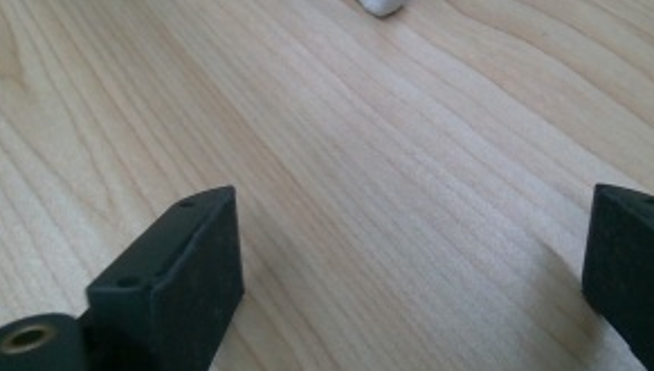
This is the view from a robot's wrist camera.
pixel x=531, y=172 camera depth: 113 mm
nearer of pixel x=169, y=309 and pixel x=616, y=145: Pixel x=169, y=309
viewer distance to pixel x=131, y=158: 121 mm
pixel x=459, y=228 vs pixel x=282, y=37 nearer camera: Pixel x=459, y=228
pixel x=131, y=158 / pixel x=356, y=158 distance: 54 mm
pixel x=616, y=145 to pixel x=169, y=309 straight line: 109 mm
